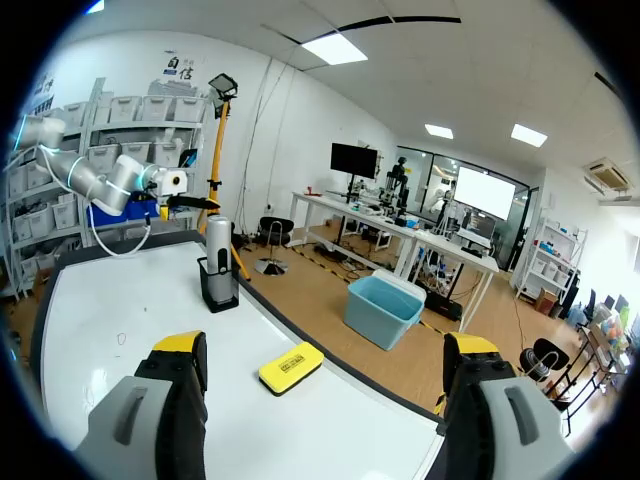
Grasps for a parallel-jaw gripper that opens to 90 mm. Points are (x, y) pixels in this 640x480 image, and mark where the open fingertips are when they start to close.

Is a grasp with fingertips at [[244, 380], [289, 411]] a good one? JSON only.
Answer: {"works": false, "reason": "slips"}

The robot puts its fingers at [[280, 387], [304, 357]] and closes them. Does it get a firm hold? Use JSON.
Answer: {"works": false, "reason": "too_narrow"}

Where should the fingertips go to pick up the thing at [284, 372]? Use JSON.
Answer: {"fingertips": [[268, 360], [310, 387]]}

